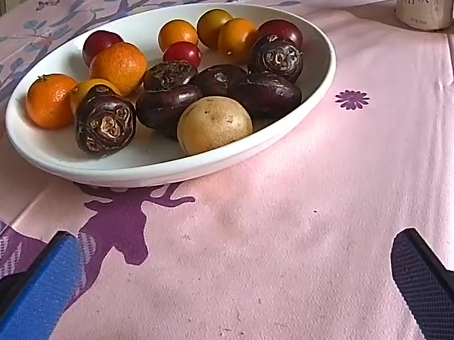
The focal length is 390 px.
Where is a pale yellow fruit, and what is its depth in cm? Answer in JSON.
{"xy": [212, 123], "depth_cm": 21.2}
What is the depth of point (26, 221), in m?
0.218
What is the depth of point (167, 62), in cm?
29.2
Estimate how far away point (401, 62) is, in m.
0.315
